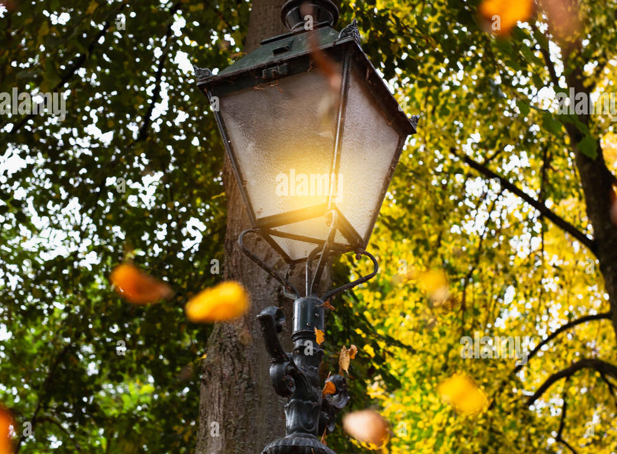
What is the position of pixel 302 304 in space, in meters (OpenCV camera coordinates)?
(-0.02, 0.27, 3.07)

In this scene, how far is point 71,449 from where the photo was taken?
1005 cm

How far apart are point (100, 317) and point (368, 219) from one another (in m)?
6.28

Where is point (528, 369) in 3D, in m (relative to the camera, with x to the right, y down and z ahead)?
(2.93, 1.90, 11.87)

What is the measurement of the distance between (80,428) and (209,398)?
18.6 ft

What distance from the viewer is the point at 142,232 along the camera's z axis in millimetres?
9457

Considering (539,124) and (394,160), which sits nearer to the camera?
(394,160)

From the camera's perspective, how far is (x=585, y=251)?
11.8m

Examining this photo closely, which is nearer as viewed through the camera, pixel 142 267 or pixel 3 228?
pixel 142 267

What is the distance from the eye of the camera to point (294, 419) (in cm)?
293

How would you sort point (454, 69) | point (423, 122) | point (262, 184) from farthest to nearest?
1. point (423, 122)
2. point (454, 69)
3. point (262, 184)

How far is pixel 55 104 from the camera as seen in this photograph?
8.18 meters

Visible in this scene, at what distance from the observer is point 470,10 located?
5.86 metres

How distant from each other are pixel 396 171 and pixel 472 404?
116 inches

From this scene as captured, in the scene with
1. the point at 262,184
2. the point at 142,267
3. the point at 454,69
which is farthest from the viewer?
the point at 142,267

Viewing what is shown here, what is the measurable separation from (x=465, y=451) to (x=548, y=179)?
3.91 m

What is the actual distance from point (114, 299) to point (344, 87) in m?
6.35

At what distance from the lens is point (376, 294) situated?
12396 mm

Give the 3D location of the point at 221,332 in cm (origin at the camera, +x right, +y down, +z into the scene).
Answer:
(-47, 57, 479)

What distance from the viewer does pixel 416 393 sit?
15.5 meters

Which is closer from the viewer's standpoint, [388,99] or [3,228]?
[388,99]

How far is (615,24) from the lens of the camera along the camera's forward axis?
33.7 ft

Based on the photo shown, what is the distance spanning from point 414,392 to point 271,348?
42.6ft
